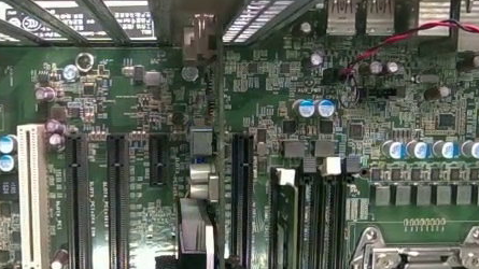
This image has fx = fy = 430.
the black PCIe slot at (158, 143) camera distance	20.7 centimeters
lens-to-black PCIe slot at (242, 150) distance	20.8 centimeters
